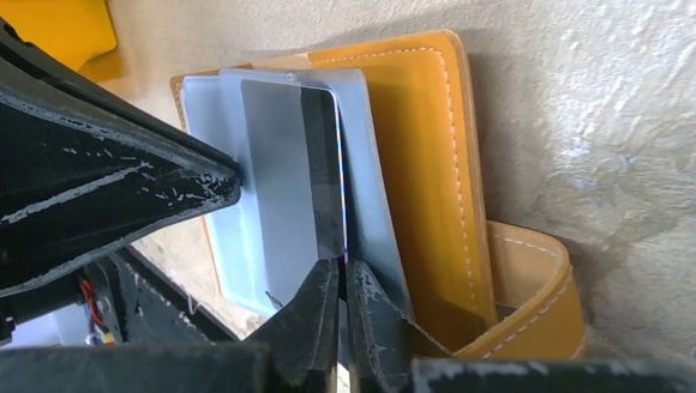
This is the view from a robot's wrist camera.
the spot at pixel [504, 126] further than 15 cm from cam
No.

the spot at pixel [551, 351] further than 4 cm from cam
Yes.

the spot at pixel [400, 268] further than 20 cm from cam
No.

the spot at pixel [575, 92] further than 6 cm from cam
Yes.

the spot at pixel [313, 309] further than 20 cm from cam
No.

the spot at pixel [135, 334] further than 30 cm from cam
Yes.

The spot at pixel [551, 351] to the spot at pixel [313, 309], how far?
The estimated distance from the spot at pixel [313, 309] to the spot at pixel [551, 351] is 4.6 cm.

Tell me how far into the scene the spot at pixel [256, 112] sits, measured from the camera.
From where the picture was taken, the spot at pixel [256, 112] is about 16.5 cm away.

